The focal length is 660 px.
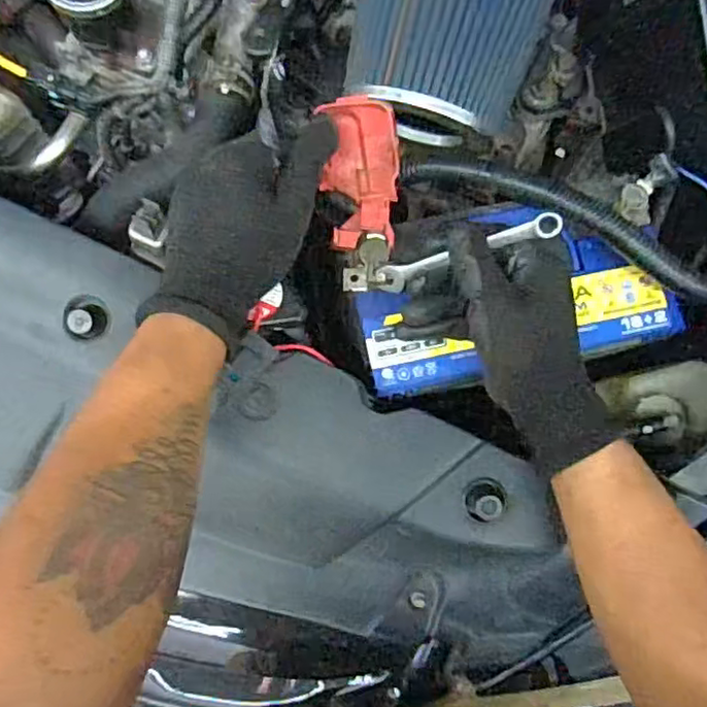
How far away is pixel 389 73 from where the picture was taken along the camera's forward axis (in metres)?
0.486

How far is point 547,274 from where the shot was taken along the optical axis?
1.353 ft

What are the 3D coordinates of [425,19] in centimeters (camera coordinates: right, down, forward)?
(5.1, -23.8, 47.0)

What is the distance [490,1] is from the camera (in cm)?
45.9

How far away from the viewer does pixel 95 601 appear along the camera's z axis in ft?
0.893

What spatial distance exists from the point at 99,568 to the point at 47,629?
0.030 meters

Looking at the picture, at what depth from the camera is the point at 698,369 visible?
1.636ft

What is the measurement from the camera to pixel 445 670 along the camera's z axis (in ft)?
1.553

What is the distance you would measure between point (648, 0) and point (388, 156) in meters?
0.273

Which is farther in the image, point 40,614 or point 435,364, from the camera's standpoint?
point 435,364

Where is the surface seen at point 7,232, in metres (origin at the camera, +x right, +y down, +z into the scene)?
(-0.225, -0.079, 0.432)

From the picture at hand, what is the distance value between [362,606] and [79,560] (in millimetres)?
254

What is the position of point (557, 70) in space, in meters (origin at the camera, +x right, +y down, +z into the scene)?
(0.187, -0.259, 0.607)

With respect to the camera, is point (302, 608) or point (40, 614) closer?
point (40, 614)

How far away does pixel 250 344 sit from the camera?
0.408 metres

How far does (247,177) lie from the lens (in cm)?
39.2

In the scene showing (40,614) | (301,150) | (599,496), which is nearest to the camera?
(40,614)

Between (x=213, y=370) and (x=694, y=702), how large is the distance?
302 mm

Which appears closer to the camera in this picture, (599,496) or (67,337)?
(599,496)

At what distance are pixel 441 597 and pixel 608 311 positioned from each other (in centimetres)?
23.8

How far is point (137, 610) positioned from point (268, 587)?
0.673 feet

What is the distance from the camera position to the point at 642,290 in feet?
1.594

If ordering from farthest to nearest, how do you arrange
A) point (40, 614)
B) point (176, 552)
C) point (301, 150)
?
point (301, 150)
point (176, 552)
point (40, 614)
